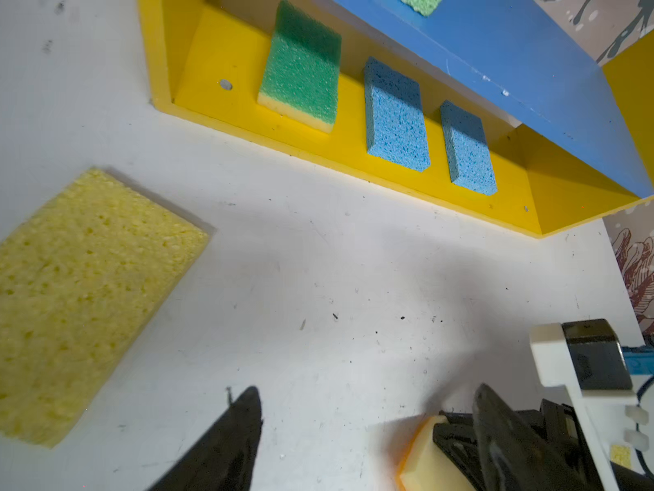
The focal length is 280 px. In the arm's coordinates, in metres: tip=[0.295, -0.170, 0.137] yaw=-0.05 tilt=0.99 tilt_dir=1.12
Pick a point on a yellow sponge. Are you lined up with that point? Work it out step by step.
Yellow sponge: pixel (60, 298)
Spot straight below the gripper: (271, 385)
Offset right in the picture ≈ -0.117 m
Offset up in the picture ≈ 0.042 m
Picture right, in the arm's axes = (cos(yaw), sin(yaw)) = (cos(-0.05), sin(-0.05)) = (0.999, -0.050)
Picture up, in the arm's axes = (-sin(yaw), cos(yaw)) = (0.050, 0.999)
Move = offset right × picture right + offset up × picture up = -0.117 × (0.999, -0.050) + 0.042 × (0.050, 0.999) = (-0.115, 0.048) m
Target = tip + move = (0.295, -0.170) + (-0.115, 0.048) = (0.180, -0.122) m
Distance to move = √((-0.115)² + 0.048²) = 0.125 m
Lined up (within 0.02 m)? 0.125 ≥ 0.02, so no
